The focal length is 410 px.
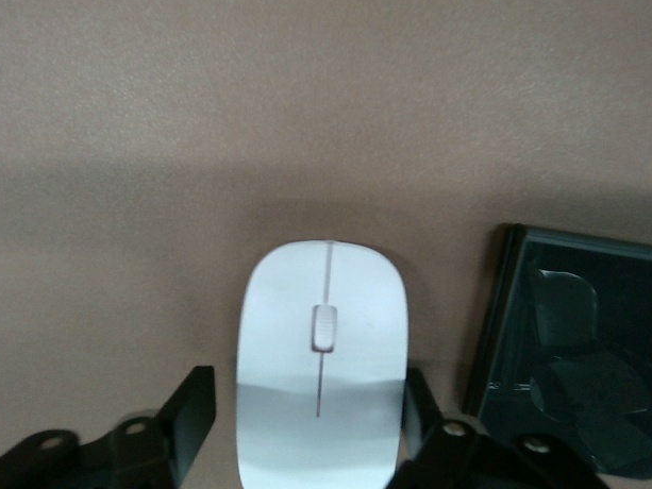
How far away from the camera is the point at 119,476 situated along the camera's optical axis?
87mm

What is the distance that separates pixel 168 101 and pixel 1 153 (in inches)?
2.57

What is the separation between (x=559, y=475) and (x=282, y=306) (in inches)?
3.35

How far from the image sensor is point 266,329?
0.434 feet

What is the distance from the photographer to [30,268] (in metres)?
0.157

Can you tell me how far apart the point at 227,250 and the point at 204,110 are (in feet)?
0.162

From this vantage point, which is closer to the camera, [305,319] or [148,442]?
[148,442]

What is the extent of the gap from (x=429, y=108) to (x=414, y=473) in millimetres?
108

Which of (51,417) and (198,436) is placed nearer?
(198,436)

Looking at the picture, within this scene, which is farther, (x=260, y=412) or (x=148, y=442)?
(x=260, y=412)

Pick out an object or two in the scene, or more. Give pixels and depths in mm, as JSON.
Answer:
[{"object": "white mouse", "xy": [321, 370], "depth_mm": 130}]

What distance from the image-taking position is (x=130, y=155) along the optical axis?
0.481ft

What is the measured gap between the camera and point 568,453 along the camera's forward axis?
101 millimetres

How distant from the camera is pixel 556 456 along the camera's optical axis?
3.89 inches

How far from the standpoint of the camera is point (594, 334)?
0.445 ft

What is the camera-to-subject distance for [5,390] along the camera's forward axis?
0.551ft

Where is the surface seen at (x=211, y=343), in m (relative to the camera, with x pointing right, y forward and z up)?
(-0.044, 0.158, -0.038)

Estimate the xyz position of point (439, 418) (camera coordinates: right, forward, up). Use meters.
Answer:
(0.034, 0.122, -0.052)
